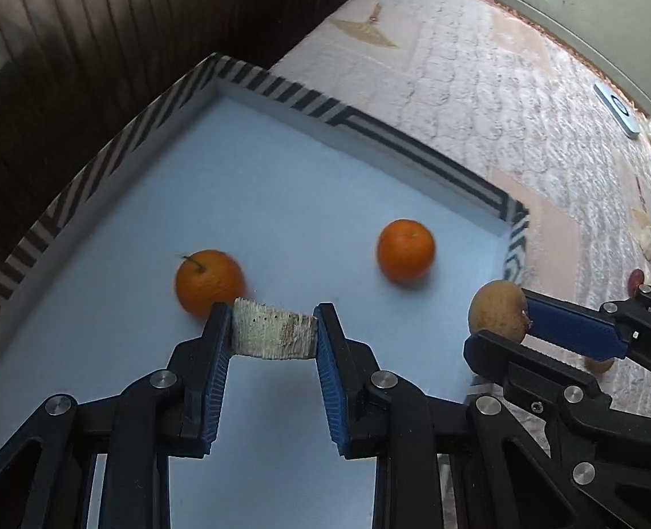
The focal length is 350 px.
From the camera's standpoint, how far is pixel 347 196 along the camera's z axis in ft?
0.680

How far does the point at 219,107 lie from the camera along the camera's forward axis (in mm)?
218

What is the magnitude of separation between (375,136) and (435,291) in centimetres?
9.6

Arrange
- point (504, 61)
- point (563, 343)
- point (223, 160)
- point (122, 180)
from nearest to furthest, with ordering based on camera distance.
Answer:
1. point (563, 343)
2. point (122, 180)
3. point (223, 160)
4. point (504, 61)

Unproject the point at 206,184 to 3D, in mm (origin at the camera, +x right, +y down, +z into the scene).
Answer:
(-69, -47, 193)

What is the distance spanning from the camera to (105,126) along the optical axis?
0.789 ft

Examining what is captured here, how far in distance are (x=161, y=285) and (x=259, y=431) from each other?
0.088 metres

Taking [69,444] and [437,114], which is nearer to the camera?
[69,444]

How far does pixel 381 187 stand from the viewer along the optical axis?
0.214 m

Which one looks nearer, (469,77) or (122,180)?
(122,180)

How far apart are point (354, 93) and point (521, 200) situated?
154 mm

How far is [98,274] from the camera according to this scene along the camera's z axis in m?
0.160

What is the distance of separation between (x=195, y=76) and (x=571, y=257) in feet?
0.992

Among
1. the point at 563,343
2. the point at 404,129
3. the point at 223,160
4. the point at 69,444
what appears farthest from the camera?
the point at 404,129

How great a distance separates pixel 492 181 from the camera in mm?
239

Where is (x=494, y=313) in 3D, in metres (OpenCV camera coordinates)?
(0.064, 0.019, 0.121)

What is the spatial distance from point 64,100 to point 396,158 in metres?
0.238

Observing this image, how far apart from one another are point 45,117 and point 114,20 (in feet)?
0.310

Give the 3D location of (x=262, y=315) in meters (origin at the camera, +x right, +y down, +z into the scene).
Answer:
(-0.019, 0.016, 0.107)

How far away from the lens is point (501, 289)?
124 millimetres

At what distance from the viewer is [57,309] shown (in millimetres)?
147

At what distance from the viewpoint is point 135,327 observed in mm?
155

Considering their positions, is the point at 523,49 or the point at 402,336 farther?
the point at 523,49
